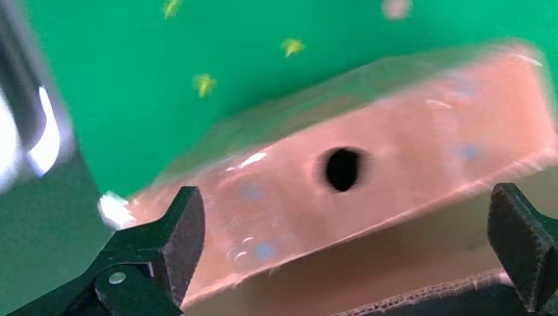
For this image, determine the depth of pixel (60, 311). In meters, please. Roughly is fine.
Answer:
Approximately 0.10 m.
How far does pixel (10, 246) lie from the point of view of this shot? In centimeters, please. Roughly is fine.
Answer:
Approximately 46 cm.
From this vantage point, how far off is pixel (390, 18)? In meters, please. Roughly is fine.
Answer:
Approximately 0.37 m.
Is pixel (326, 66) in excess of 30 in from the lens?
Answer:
No.
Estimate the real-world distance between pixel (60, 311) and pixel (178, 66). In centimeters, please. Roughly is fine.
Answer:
Approximately 33 cm.
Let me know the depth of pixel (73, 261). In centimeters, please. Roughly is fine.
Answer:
Approximately 46 cm.
